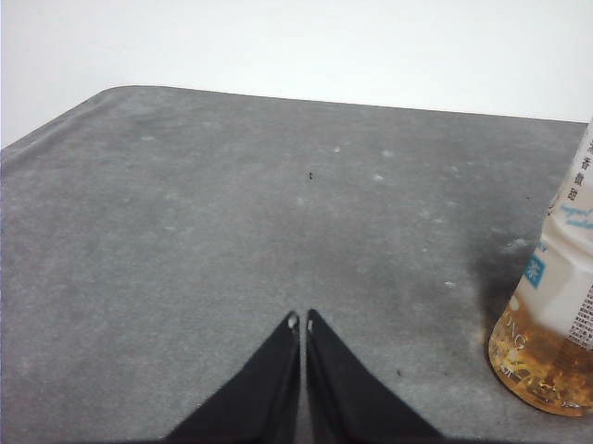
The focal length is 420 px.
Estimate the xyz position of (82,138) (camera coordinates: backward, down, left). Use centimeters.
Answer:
(-51.9, -10.4, 27.1)

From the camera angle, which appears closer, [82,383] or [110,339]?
[82,383]

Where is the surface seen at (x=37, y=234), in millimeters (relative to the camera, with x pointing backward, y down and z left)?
(-353, 10, 222)

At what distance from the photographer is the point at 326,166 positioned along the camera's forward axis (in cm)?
49.1

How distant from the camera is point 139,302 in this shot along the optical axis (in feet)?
0.970

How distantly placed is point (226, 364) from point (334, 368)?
0.185 metres

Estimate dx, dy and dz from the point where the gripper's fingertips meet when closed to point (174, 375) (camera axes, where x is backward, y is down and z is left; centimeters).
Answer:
(-12.5, 6.0, 7.7)

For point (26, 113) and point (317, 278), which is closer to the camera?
point (317, 278)

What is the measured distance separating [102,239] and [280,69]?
1.379ft

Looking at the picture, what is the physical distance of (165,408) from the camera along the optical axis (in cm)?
23.1

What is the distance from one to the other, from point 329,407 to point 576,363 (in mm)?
197

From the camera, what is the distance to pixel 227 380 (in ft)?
0.812

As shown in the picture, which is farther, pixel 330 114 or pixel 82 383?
pixel 330 114

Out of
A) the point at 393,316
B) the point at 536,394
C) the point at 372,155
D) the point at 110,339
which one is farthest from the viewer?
the point at 372,155

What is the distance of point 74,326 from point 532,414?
0.928 feet

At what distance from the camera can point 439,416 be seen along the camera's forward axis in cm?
23.5

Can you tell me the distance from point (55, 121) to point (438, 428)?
59.0 cm

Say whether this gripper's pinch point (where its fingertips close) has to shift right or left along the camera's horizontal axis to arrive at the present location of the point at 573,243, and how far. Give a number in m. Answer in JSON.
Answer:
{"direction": "right", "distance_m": 0.125}

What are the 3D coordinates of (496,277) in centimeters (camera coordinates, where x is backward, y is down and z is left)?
(-33.9, 4.5, -15.5)

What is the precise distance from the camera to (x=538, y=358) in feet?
0.755

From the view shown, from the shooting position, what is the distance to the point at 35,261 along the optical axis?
1.068 ft

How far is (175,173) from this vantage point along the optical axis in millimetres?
456

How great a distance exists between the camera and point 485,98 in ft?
2.214

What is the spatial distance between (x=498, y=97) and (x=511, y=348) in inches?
21.40

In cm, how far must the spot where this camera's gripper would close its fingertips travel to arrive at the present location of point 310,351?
2.2

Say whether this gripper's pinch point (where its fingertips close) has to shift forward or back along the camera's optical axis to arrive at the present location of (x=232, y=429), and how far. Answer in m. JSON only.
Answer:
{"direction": "back", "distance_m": 0.054}

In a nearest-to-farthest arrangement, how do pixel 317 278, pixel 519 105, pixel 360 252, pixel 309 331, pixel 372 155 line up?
pixel 309 331 < pixel 317 278 < pixel 360 252 < pixel 372 155 < pixel 519 105
